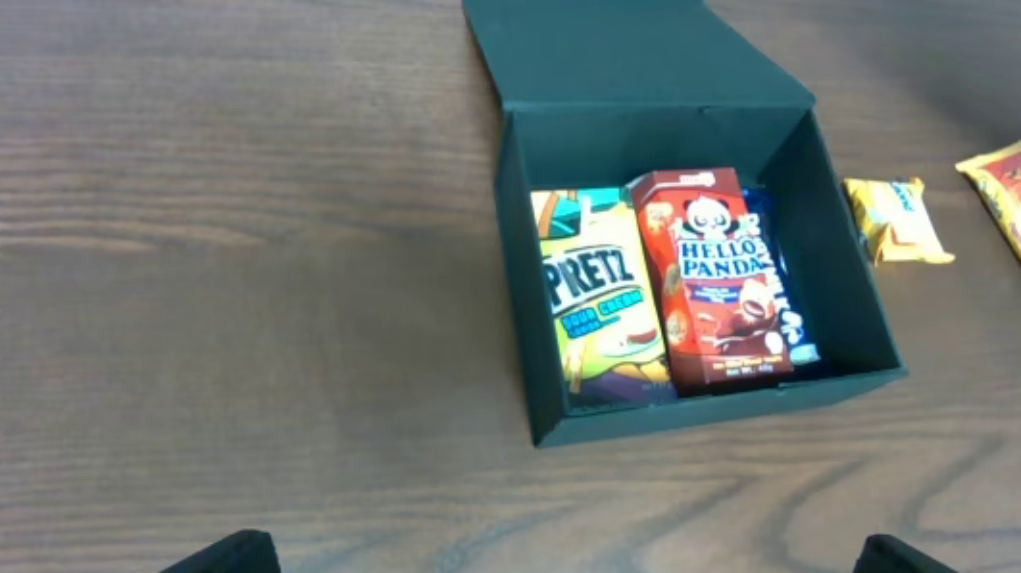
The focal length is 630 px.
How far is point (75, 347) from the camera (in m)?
0.342
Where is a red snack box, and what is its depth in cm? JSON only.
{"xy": [716, 279], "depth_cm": 37.3}
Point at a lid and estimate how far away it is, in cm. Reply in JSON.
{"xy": [575, 50], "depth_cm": 41.2}
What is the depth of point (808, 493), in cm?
39.3
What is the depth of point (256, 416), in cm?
34.8
